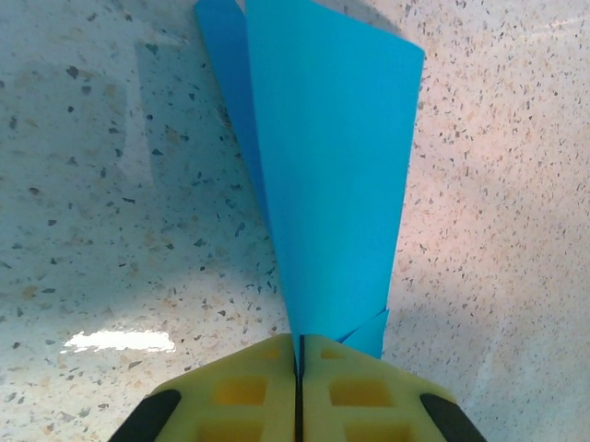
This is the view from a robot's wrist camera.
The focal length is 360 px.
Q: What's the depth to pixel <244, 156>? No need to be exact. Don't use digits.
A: Eleven centimetres
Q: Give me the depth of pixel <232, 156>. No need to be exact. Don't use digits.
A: Eleven centimetres
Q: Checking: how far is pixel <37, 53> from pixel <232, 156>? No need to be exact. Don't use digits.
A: Five centimetres
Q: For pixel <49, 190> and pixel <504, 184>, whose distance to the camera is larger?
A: Pixel <504, 184>
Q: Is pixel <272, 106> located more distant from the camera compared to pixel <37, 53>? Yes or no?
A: Yes
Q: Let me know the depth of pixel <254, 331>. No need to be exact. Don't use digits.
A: Thirteen centimetres
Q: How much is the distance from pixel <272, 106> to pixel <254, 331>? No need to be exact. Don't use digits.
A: Eight centimetres
